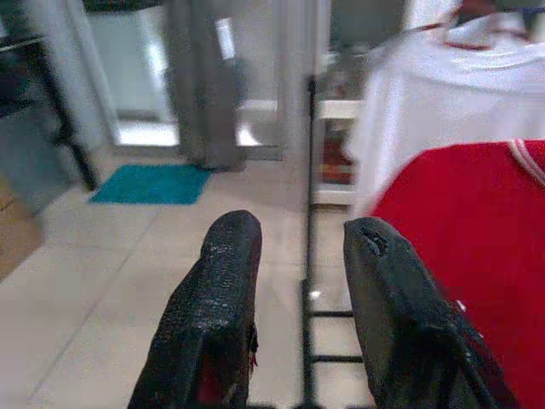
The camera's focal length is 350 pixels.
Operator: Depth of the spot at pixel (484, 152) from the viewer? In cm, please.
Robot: Approx. 32.3 centimetres.
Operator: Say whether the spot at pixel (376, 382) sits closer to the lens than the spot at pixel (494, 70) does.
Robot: Yes.
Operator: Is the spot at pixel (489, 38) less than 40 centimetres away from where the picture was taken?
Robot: No.
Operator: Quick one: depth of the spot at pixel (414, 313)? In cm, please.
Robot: Approx. 6.1 centimetres.
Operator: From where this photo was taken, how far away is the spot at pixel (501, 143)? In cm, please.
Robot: Approx. 31.0 centimetres.
